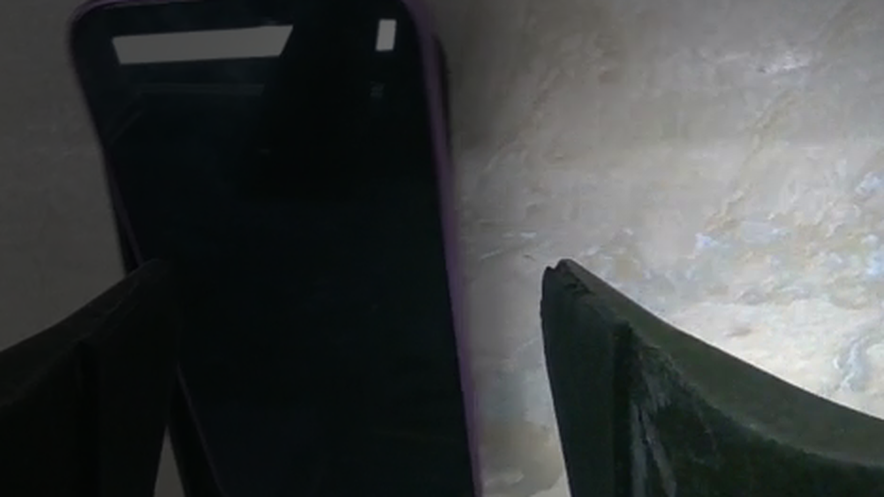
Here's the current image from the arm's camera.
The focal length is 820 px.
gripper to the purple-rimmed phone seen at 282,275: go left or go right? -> Left.
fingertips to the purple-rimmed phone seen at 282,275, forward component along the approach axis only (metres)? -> Approximately 0.014 m.
